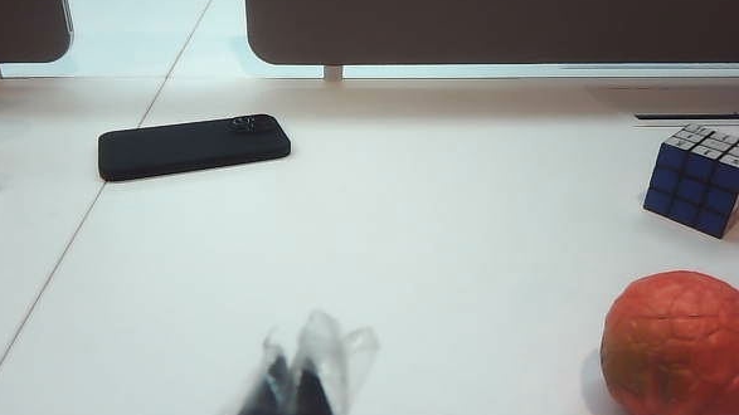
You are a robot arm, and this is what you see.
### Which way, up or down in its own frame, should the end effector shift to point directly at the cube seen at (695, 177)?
down

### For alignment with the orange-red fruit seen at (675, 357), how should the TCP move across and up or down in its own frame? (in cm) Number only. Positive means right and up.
14.5, -11.1

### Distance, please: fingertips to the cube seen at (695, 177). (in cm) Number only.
41.7

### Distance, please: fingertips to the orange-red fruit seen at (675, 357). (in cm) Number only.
21.1

